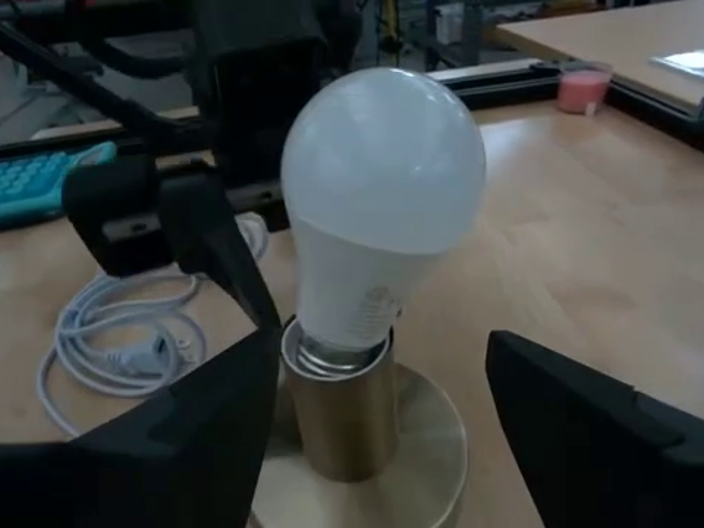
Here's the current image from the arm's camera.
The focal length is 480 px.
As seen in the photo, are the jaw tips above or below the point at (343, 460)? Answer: above
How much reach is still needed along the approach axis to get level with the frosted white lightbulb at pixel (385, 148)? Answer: 5 mm
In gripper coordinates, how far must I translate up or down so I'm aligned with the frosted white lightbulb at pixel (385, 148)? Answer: 44 mm up
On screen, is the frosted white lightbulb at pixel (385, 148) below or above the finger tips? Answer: above
